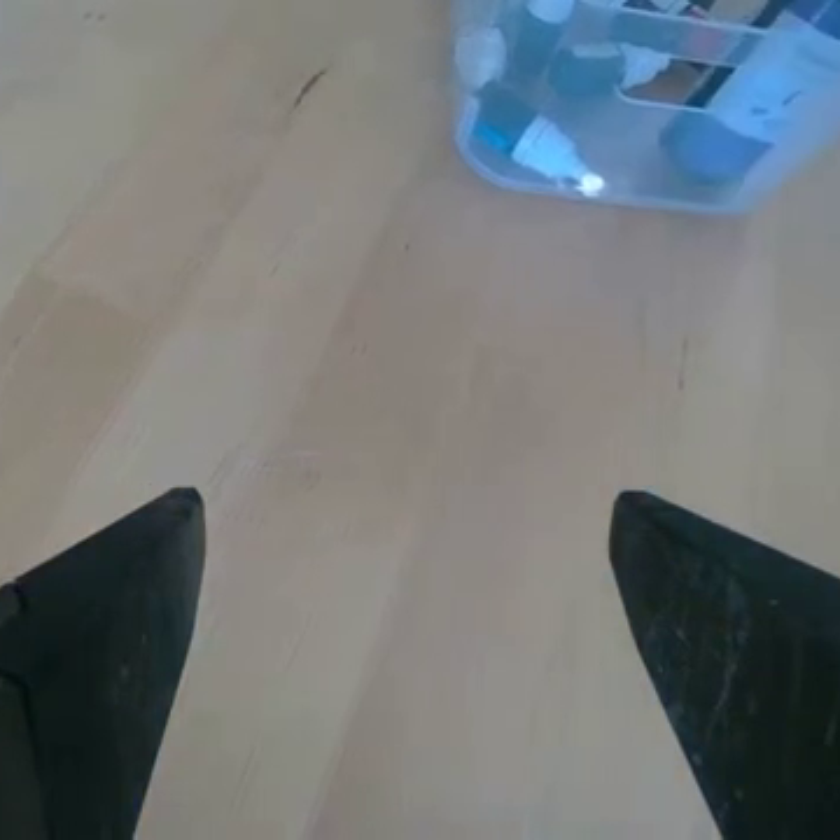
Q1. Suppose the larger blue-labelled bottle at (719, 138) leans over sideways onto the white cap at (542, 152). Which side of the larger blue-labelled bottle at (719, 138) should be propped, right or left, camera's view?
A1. left

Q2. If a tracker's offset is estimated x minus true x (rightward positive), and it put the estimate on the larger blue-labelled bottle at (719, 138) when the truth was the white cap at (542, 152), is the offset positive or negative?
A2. positive

